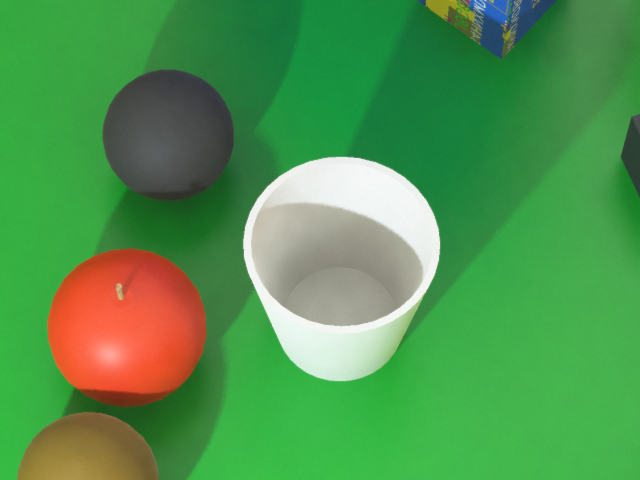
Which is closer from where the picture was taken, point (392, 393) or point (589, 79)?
point (392, 393)

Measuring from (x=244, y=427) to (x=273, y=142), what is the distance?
0.14 meters

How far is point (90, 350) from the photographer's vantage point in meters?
0.83

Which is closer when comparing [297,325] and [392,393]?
[297,325]

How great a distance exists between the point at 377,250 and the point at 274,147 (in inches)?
3.18

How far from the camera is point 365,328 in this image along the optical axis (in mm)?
805

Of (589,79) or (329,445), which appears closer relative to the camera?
(329,445)

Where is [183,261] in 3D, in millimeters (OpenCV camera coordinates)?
(-59, 9, 903)

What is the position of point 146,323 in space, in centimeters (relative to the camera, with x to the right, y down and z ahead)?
(-6.9, 3.3, 82.7)

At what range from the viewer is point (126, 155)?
2.876 feet

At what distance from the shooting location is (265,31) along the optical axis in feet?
3.13

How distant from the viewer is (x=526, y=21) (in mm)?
942

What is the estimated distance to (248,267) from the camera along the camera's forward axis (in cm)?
81.6

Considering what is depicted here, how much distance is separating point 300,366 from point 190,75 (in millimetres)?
133

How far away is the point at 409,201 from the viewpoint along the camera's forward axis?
83.6 centimetres

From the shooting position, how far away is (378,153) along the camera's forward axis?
3.039ft

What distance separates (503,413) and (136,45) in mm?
241
